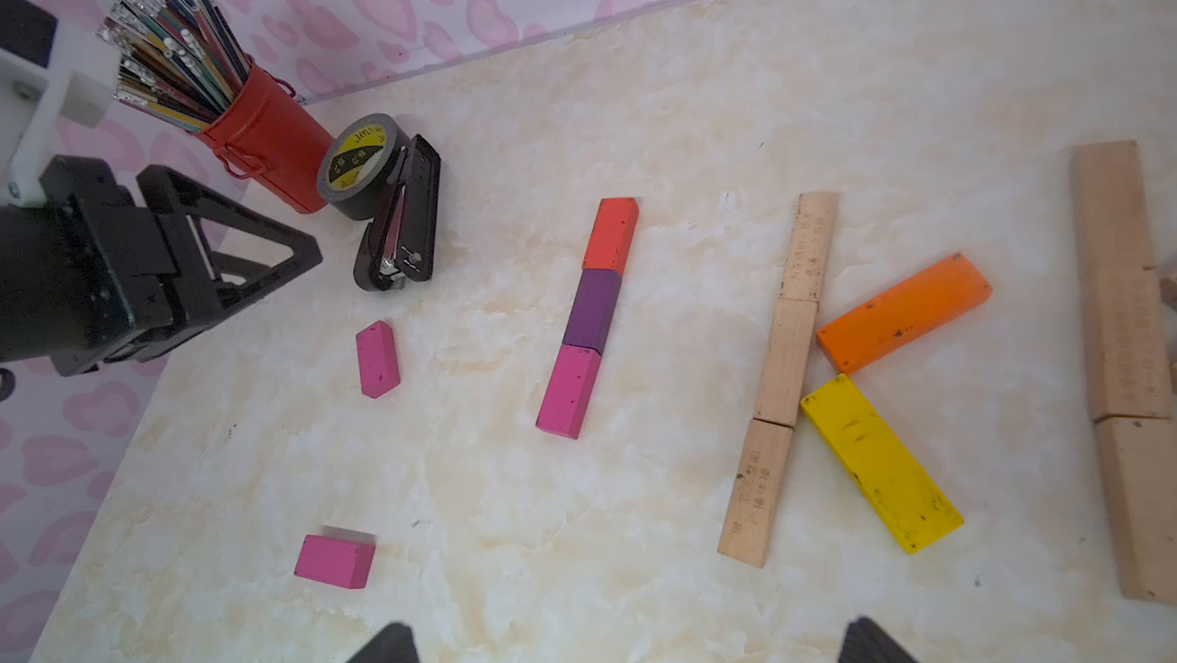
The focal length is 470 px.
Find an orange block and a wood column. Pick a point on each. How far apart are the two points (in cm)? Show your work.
Orange block: pixel (903, 312), depth ~ 27.1 cm
Wood column: pixel (781, 375), depth ~ 28.3 cm
Gap across the image ~ 7.4 cm
Depth gap = 28.3 - 27.1 = 1.2 cm
Straight-line distance = sqrt(gap across the image**2 + depth gap**2) = sqrt(7.4**2 + 1.2**2) = 7.5 cm
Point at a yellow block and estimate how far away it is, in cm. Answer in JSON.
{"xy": [880, 464], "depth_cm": 24.9}
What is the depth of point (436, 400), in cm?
38.9
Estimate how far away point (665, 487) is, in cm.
30.0
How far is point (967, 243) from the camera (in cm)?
28.5
